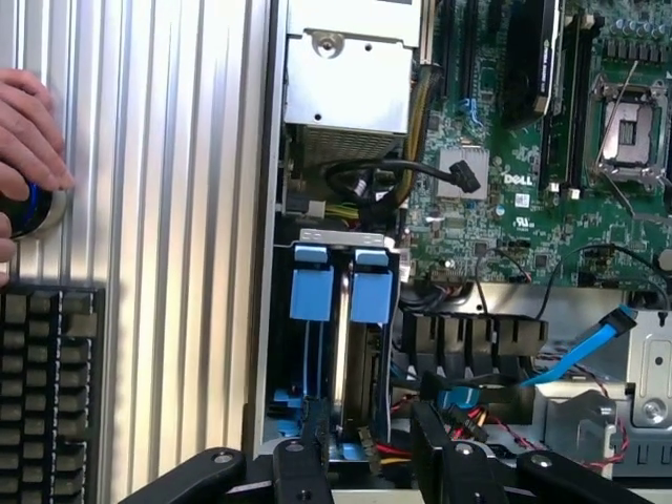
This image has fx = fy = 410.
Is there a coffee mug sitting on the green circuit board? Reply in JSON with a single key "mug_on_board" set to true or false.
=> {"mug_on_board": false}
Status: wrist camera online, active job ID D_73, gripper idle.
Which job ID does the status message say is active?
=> The active job ID is D_73.
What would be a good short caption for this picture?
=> Robot gripper over an open Dell computer
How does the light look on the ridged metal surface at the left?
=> It reflects brightly off the ridges, leaving pale, shiny streaks along the metal.
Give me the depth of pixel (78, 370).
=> 12.9 inches
